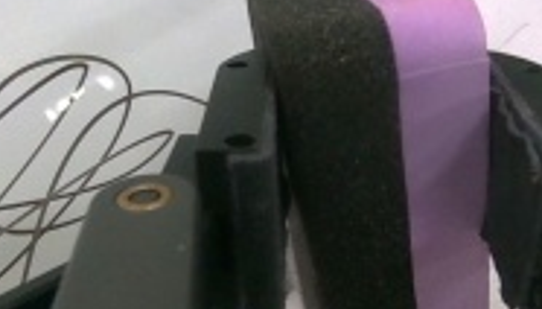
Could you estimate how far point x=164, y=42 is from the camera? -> around 20.5 cm
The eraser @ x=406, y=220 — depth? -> around 9.9 cm
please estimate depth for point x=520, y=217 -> around 8.8 cm
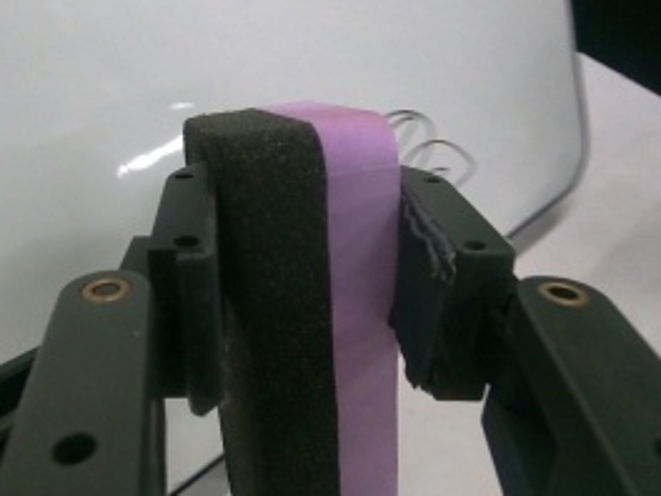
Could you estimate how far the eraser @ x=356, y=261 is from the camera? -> around 10.4 cm
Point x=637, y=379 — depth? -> around 6.6 cm
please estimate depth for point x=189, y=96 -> around 18.2 cm
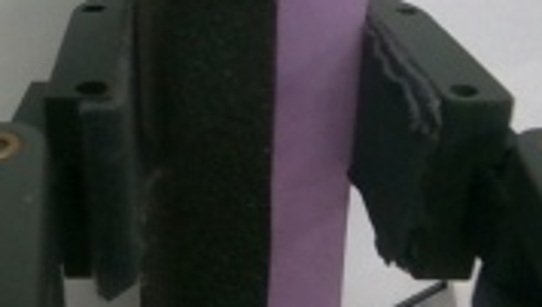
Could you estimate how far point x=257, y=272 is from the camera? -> around 11.5 cm
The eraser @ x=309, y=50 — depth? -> around 10.2 cm
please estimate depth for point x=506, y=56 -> around 17.9 cm
